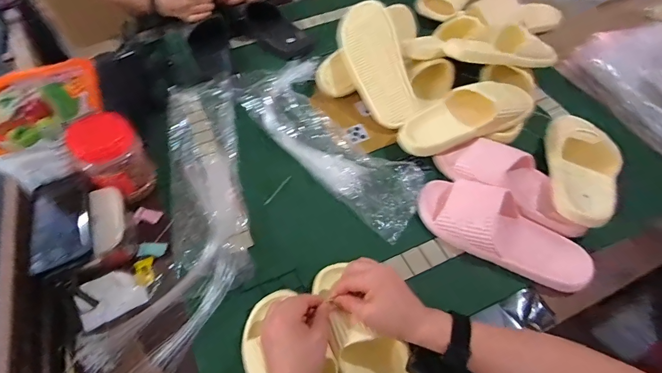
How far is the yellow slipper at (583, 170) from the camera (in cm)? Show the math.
Edges: (575, 115), (591, 228)
True span across the view ≈ 19.4 cm
Apparent span = √((591 - 575)² + (228 - 115)²) = 114 px
Focal length ≈ 370 px
Depth = focal length · true span / apparent span = 370 · 19.4 / 114 = 63.0 cm
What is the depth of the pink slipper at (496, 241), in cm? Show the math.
Edges: (420, 192), (594, 267)
True span across the view ≈ 28.9 cm
Apparent span = √((594 - 420)² + (267 - 192)²) = 189 px
Depth = focal length · true span / apparent span = 370 · 28.9 / 189 = 56.6 cm
